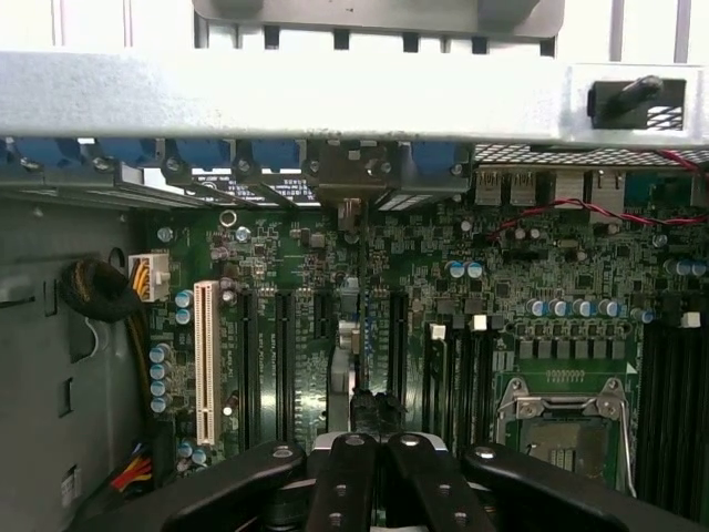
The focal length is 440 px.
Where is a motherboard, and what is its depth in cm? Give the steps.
Position in the image: (491, 313)
Opposite edges: (152, 333), (663, 333)
Span in the image = 663 - 152 = 511 px
Actual span ~ 28.2 cm
Depth = focal length * actual span / span in the image = 440 * 28.2 / 511 = 24.3 cm
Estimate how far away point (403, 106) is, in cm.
8.4
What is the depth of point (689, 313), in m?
0.225
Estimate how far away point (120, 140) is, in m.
0.110
